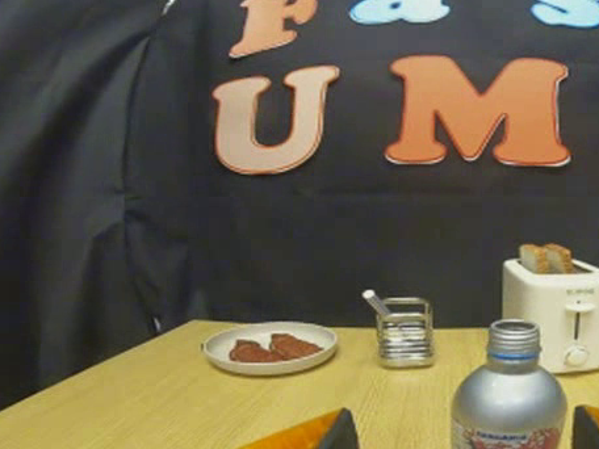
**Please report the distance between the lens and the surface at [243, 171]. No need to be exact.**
88 centimetres

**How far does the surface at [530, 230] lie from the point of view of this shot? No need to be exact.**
66 centimetres

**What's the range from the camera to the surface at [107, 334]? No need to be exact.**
91 centimetres

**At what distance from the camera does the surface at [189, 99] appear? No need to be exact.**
93 centimetres

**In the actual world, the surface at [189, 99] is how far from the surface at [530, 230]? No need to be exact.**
79 centimetres

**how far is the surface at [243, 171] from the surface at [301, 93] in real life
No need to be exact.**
21 centimetres

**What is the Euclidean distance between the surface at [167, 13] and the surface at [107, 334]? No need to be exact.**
88 centimetres

